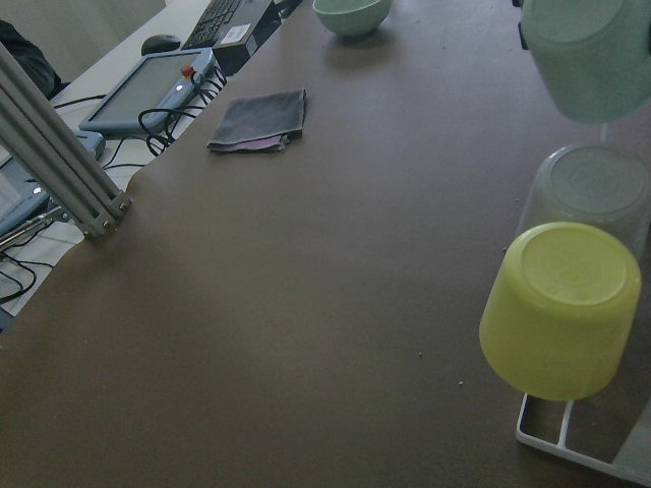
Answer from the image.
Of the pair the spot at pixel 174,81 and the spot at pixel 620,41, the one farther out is the spot at pixel 174,81.
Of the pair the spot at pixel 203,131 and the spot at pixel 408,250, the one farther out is the spot at pixel 203,131.
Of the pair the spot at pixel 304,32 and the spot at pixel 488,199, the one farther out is the spot at pixel 304,32.
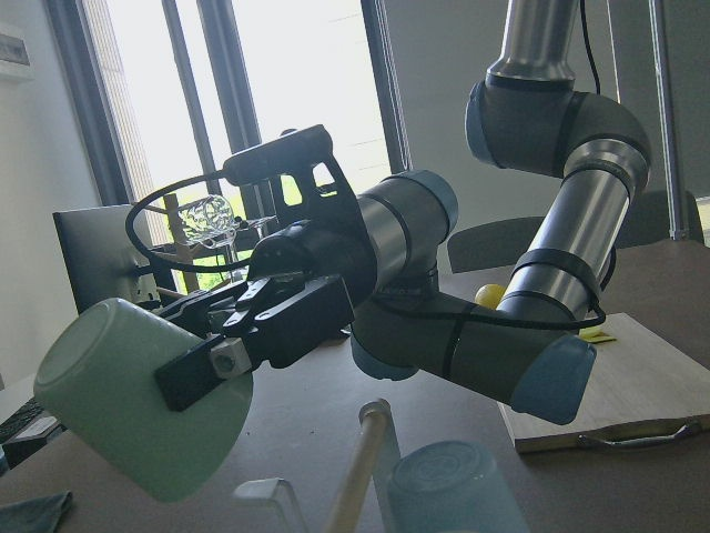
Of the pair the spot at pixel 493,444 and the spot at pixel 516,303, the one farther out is the spot at pixel 493,444.
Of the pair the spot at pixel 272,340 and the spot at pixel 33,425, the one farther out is the spot at pixel 33,425.
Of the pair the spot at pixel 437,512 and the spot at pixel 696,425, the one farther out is the spot at pixel 696,425.
